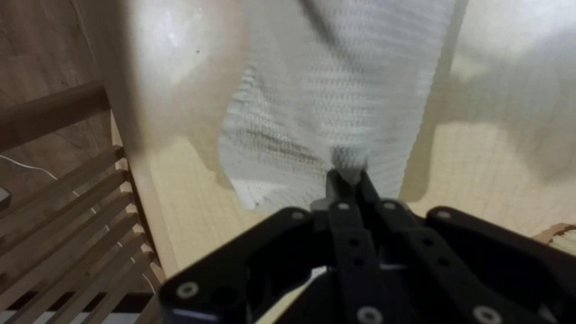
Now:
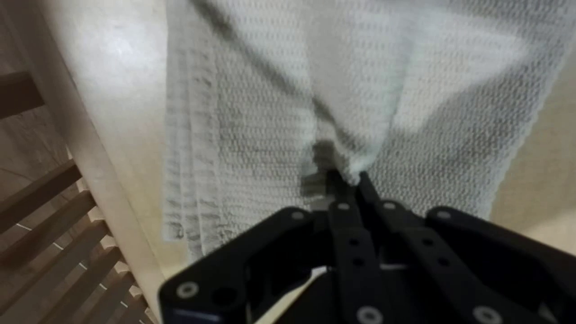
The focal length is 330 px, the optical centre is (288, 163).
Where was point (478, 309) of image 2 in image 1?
on the gripper
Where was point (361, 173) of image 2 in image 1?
moved
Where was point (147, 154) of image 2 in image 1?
[172, 177]
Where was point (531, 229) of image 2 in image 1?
hidden
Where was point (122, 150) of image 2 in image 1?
[159, 172]
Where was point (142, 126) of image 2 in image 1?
[172, 162]
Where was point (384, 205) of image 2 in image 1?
on the gripper
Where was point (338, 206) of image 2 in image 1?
on the gripper
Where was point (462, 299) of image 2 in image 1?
on the gripper
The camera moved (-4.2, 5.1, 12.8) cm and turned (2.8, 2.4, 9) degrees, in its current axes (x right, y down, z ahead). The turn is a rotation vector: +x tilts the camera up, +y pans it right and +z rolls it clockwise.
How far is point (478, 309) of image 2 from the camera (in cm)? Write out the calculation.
Match in image 1: it moves with the camera, so can't triangulate
Depth by eye ≈ 7.0 cm
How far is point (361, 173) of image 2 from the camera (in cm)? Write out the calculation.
Match in image 1: it moved, so can't triangulate
Depth by eye ≈ 16.5 cm
